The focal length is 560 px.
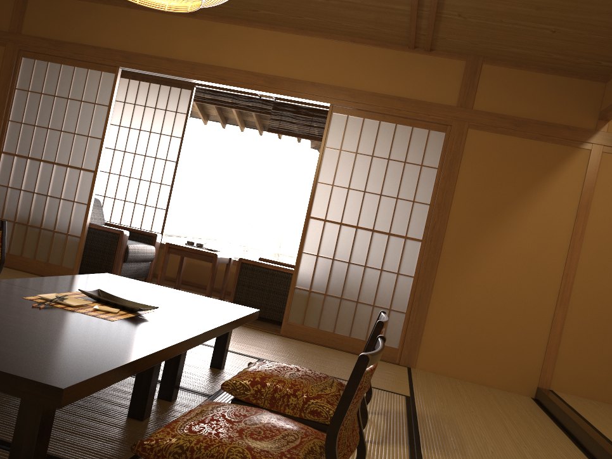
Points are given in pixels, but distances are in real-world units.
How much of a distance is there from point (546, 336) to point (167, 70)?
3769 mm

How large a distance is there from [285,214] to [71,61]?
777cm

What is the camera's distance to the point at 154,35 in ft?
16.1

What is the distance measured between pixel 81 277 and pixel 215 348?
32.9 inches

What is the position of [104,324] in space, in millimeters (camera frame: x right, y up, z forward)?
(-757, -359, 2099)

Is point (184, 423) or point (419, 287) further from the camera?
point (419, 287)

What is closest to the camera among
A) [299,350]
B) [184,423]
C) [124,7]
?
[184,423]

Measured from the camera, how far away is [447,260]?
4418 millimetres

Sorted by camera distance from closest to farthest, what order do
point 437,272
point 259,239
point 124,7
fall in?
point 437,272
point 124,7
point 259,239

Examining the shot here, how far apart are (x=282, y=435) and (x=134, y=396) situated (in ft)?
2.16

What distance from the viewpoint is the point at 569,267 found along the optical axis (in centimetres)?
426

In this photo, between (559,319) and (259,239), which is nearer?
(559,319)

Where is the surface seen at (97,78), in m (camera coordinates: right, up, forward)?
(-3.07, 2.22, 8.34)

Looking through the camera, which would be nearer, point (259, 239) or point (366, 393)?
point (366, 393)

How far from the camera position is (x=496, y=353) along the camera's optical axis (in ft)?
14.2

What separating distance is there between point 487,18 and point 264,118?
4531 mm

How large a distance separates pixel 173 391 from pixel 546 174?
327 centimetres

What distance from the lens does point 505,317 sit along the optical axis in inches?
170

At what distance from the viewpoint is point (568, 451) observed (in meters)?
3.04

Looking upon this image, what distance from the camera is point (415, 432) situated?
2.79 m

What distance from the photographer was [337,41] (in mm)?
4637

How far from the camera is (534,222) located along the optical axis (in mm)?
4328

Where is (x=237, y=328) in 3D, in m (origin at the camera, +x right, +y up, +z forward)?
(-0.55, -0.79, 4.48)
